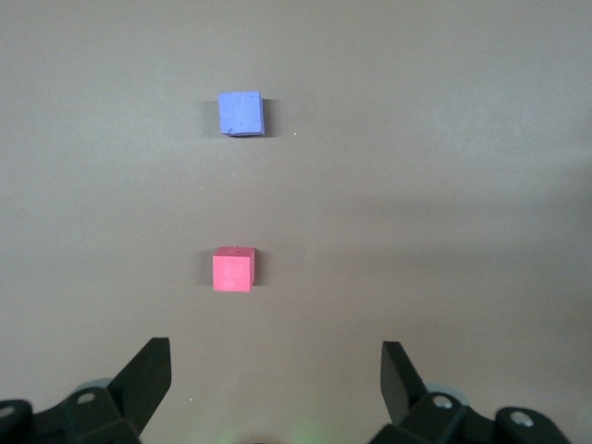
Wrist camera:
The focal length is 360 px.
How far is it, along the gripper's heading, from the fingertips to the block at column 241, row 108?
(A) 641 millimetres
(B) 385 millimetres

B

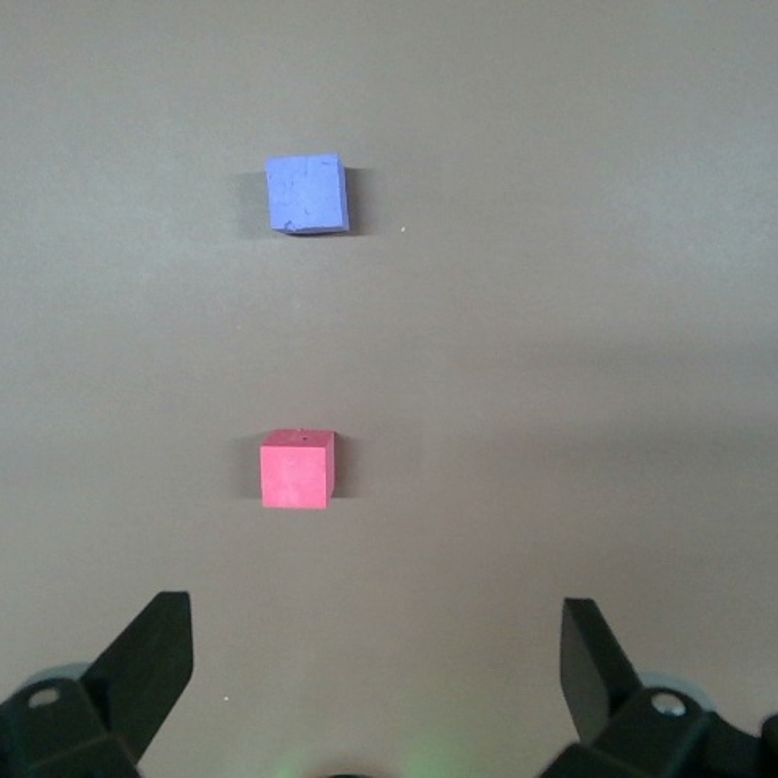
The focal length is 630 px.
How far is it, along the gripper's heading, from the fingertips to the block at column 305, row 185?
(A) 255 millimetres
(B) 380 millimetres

B

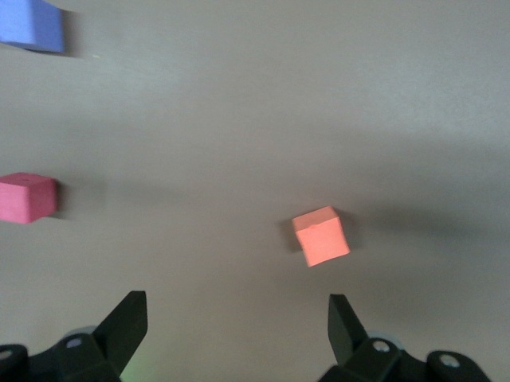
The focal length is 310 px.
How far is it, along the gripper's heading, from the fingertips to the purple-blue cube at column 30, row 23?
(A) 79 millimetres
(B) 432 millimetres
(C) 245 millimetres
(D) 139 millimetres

C

